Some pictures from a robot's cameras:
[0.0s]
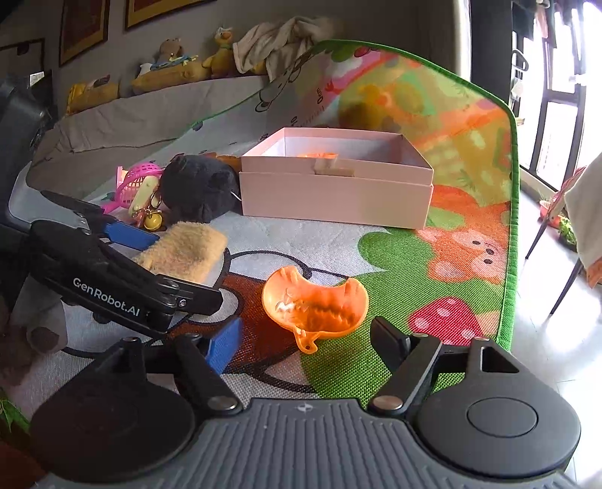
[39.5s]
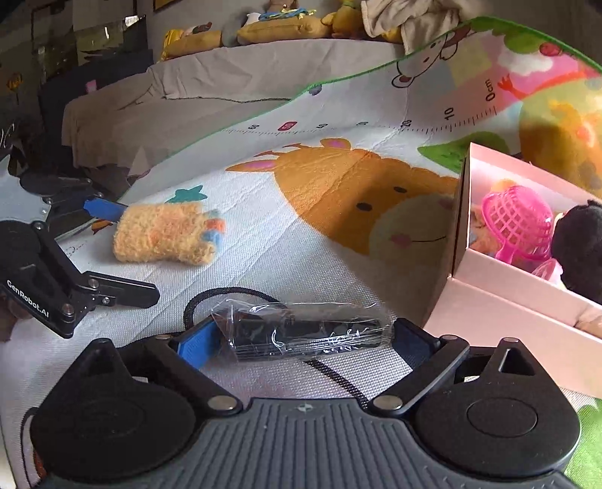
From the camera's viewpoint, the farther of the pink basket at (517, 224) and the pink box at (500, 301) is the pink basket.
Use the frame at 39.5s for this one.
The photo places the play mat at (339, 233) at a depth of 226 mm.
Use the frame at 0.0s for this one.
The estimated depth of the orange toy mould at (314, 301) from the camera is 146 mm.
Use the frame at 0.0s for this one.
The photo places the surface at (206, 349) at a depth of 93 mm.
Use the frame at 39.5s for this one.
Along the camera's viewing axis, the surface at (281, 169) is 304 mm out.
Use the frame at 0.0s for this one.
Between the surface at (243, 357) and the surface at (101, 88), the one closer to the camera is the surface at (243, 357).
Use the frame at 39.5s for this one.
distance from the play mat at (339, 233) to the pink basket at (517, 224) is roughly 148 mm
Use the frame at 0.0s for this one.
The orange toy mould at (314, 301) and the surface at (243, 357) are 53 mm apart.
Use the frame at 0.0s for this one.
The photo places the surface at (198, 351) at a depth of 83 mm.
